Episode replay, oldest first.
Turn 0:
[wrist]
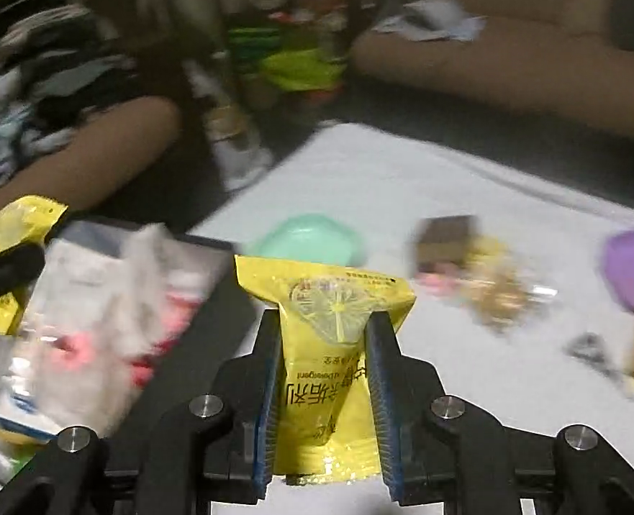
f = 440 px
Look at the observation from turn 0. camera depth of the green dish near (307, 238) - 620 mm
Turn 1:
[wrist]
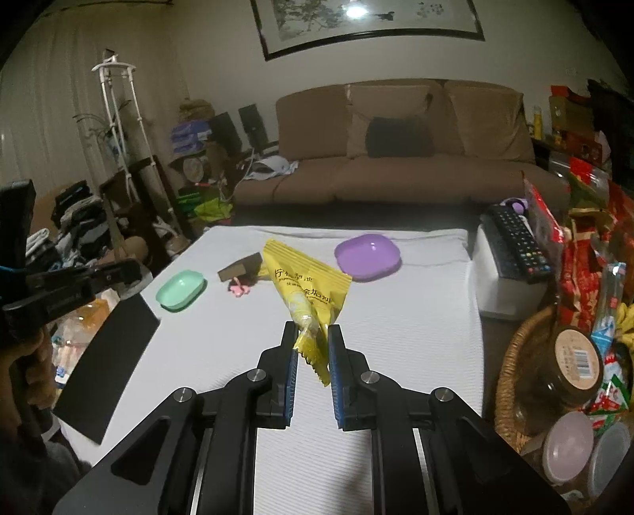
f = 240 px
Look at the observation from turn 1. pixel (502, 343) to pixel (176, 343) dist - 592 mm
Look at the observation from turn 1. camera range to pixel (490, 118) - 959 mm
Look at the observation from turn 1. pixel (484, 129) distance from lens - 1004 mm
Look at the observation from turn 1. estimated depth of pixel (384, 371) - 306 mm
